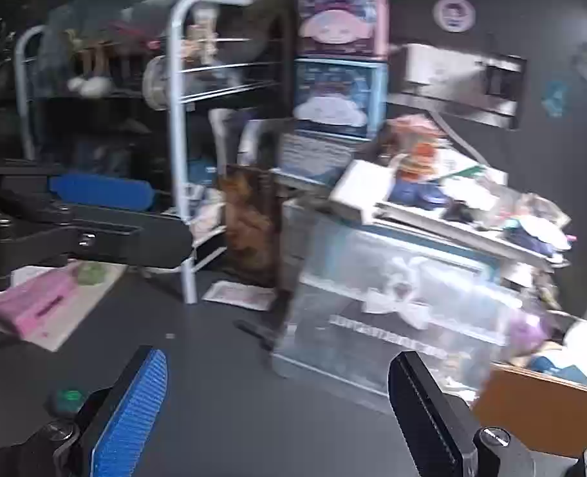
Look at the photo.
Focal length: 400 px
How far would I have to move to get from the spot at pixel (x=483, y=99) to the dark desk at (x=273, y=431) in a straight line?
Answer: About 49.0 centimeters
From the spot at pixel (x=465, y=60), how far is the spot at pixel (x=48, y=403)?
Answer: About 65.7 centimeters
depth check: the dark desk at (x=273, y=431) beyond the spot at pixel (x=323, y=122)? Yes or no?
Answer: No
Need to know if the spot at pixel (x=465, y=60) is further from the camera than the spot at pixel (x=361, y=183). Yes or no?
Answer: Yes
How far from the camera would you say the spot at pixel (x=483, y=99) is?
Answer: About 48.4 centimeters
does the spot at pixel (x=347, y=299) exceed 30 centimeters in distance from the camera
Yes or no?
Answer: Yes
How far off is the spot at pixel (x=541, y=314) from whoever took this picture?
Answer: About 40.6 centimeters
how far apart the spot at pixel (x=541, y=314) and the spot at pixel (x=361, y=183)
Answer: About 27.3 centimeters
